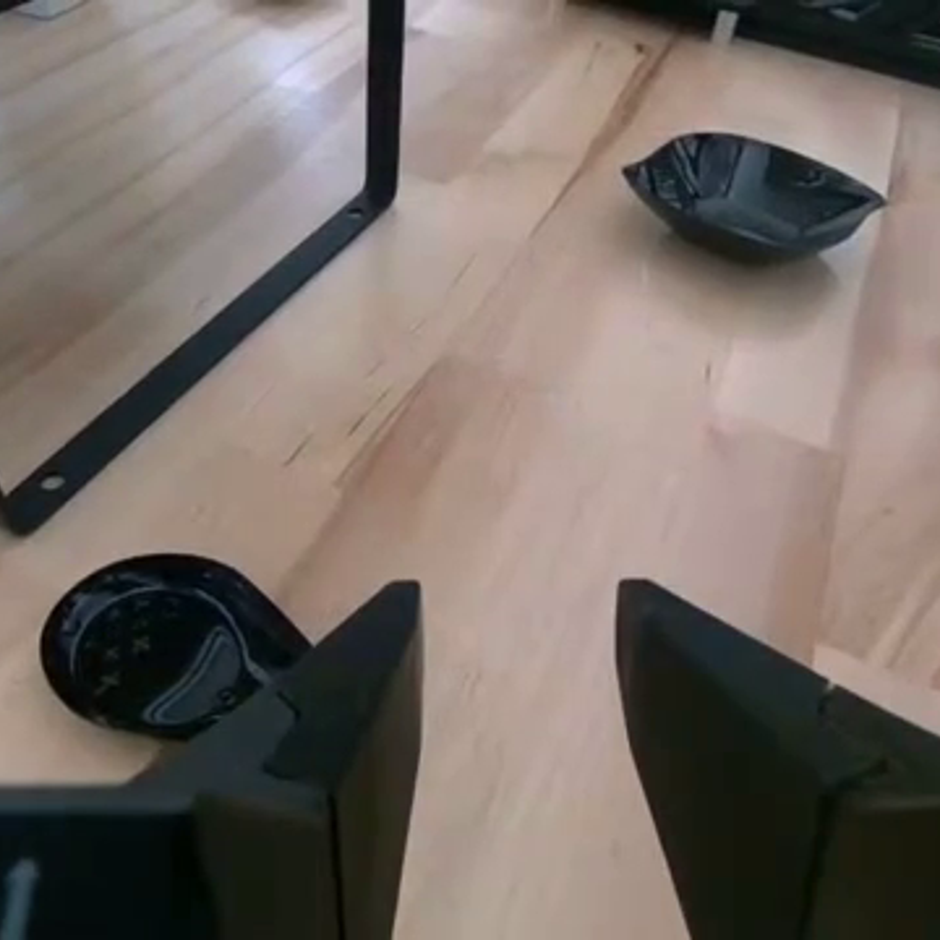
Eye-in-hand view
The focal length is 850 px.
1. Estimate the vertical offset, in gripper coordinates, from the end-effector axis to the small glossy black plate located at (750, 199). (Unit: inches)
Shift 1.8 in up.
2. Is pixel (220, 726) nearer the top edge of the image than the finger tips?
No.
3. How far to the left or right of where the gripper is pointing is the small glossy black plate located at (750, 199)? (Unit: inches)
Roughly 4.7 in right.
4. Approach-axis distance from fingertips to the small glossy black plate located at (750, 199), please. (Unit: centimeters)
28.3 cm.
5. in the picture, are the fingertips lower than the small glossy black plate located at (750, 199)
Yes.
